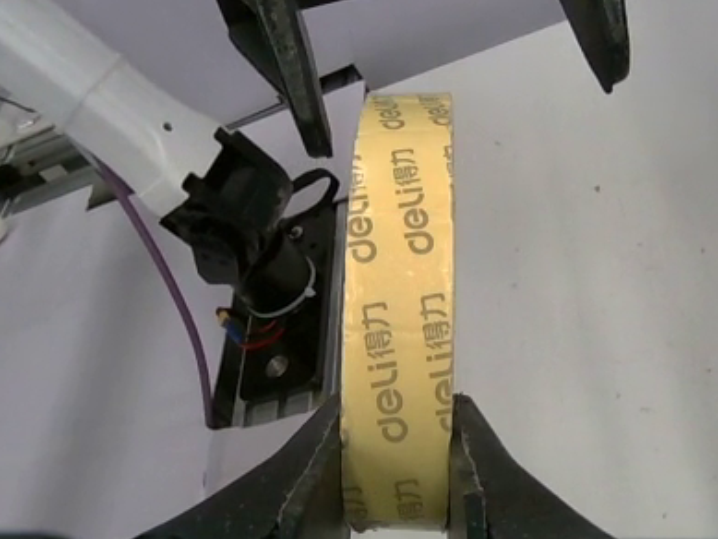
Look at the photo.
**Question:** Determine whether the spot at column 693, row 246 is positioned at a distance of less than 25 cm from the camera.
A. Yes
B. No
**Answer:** B

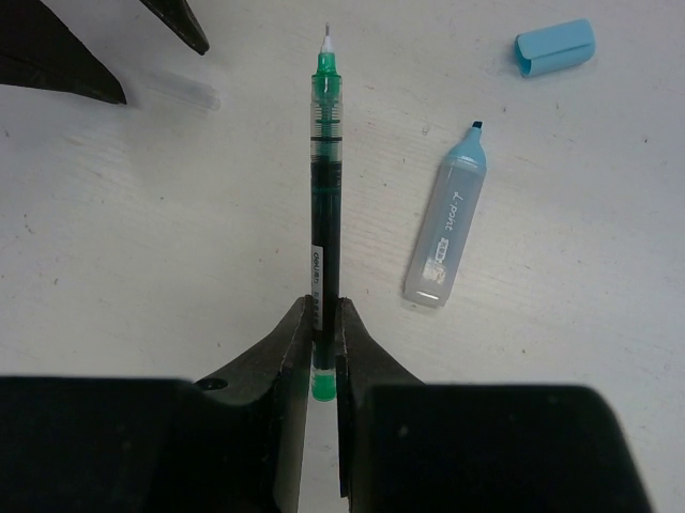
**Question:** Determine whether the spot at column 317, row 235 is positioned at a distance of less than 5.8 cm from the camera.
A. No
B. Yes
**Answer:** A

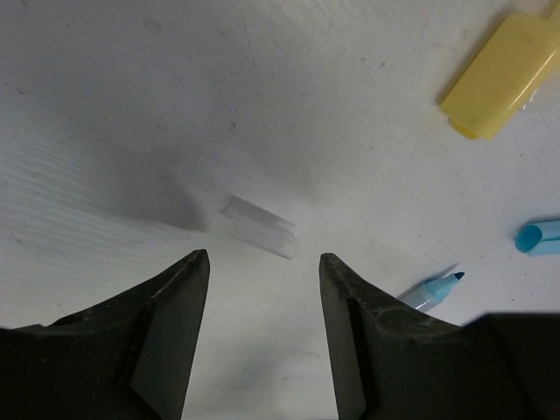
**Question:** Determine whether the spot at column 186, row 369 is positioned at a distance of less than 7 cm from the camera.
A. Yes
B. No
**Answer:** B

